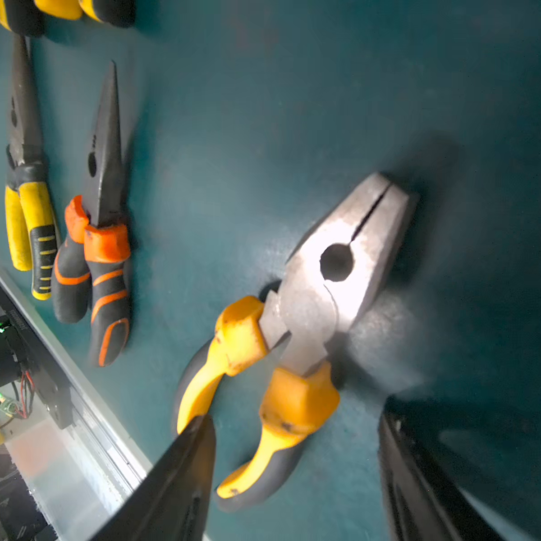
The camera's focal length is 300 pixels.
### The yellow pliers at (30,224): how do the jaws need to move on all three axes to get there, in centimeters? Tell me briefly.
17.1cm to the left, 2.1cm up and 12.5cm forward, gripper frame.

